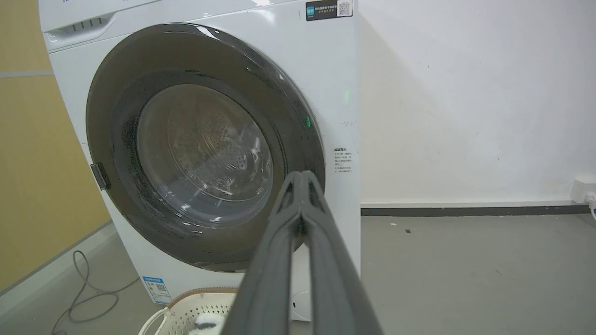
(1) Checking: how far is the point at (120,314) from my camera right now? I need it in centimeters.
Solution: 71.0
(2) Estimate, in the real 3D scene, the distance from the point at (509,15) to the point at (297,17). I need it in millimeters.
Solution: 799
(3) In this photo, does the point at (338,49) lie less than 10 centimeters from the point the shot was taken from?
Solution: nope
